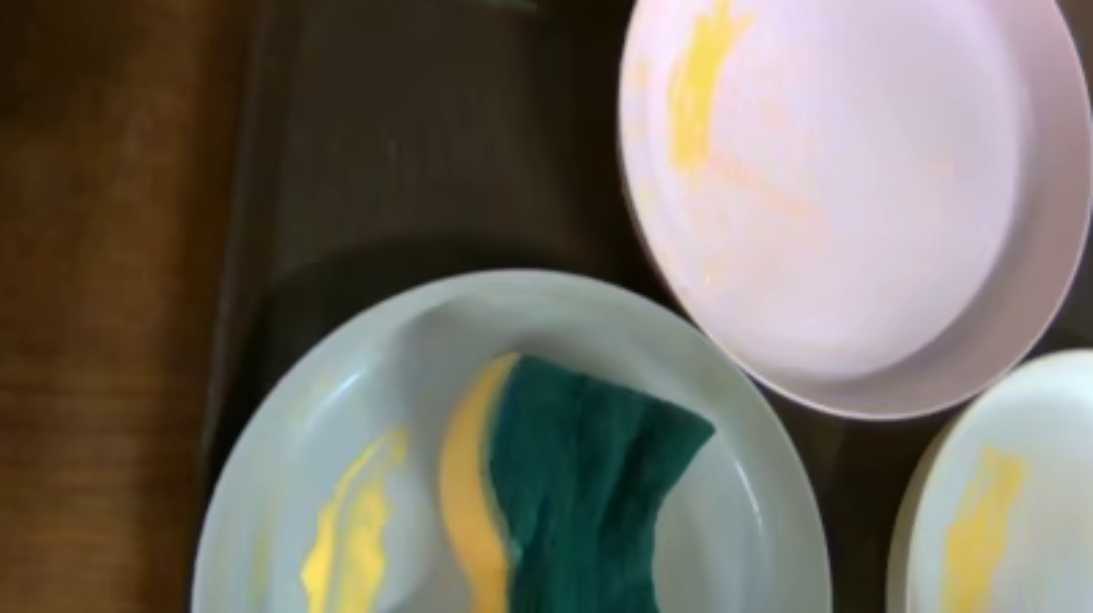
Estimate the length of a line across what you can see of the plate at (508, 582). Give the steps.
Real size ≈ 18.7 cm
Opposite edges: (195, 582), (828, 582)
Size in the image = 828 - 195 = 633 px
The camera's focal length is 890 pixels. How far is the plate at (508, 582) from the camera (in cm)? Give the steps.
Depth = focal length × real size / size in the image = 890 × 18.7 / 633 = 26.3 cm
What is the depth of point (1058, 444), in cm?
33.6
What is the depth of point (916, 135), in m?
0.329
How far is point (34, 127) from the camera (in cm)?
24.5
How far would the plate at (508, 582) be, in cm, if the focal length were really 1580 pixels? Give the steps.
Depth = focal length × real size / size in the image = 1580 × 18.7 / 633 = 46.7 cm
